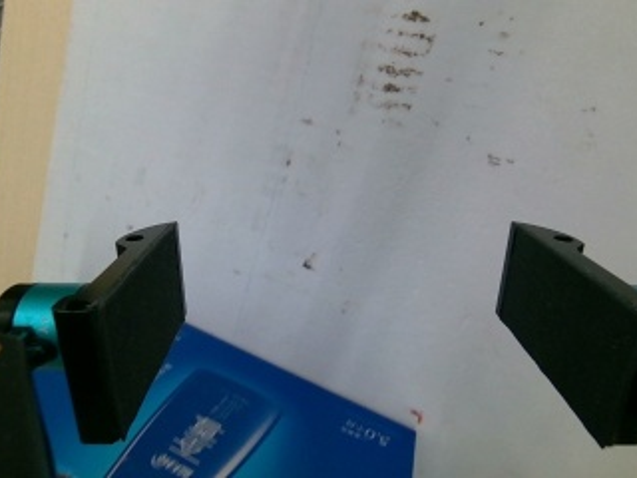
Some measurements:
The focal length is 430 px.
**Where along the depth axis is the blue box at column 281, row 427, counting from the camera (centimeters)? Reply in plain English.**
The camera sees the blue box at column 281, row 427 at a depth of 28.2 centimeters.

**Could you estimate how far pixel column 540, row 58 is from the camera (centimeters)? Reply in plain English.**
The camera sees pixel column 540, row 58 at a depth of 26.2 centimeters.

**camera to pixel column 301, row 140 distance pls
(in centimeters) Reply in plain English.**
Pixel column 301, row 140 is at a depth of 30.7 centimeters.

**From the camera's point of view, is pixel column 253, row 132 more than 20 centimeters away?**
yes

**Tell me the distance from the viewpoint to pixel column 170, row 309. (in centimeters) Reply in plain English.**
From the lens, pixel column 170, row 309 is about 9.6 centimeters away.

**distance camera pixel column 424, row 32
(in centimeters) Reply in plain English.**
The range from the camera to pixel column 424, row 32 is 27.6 centimeters.

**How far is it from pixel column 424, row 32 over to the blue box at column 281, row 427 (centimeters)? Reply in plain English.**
The distance separating pixel column 424, row 32 and the blue box at column 281, row 427 is roughly 27.0 centimeters.

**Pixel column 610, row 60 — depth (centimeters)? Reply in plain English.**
The depth of pixel column 610, row 60 is 25.4 centimeters.

